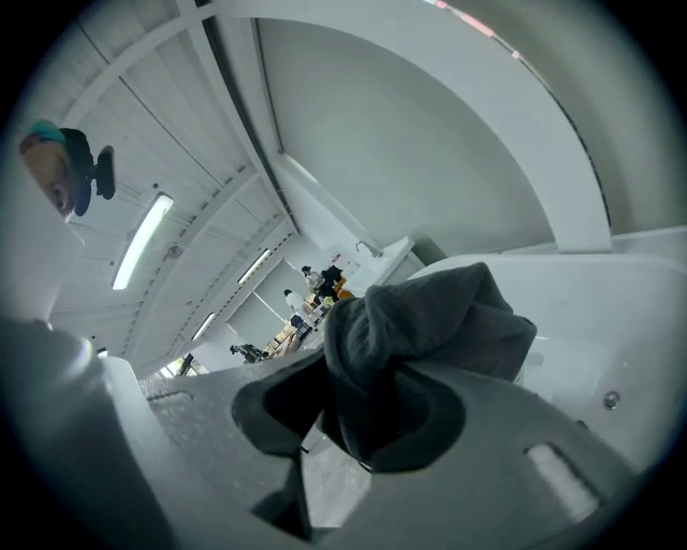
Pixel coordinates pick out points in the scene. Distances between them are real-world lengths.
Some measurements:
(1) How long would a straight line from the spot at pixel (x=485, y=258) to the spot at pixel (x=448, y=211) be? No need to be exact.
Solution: 15 inches
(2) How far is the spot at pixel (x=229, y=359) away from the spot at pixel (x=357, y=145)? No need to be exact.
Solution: 251 inches
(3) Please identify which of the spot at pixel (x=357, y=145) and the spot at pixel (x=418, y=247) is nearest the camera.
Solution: The spot at pixel (x=357, y=145)
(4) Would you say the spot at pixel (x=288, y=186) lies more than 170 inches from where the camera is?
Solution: No
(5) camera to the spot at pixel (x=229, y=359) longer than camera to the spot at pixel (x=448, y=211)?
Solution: Yes
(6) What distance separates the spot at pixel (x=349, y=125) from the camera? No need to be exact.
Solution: 34 inches
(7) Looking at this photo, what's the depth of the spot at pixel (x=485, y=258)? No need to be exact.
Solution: 26 inches
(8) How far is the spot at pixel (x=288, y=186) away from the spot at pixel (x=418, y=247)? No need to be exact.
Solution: 82 inches
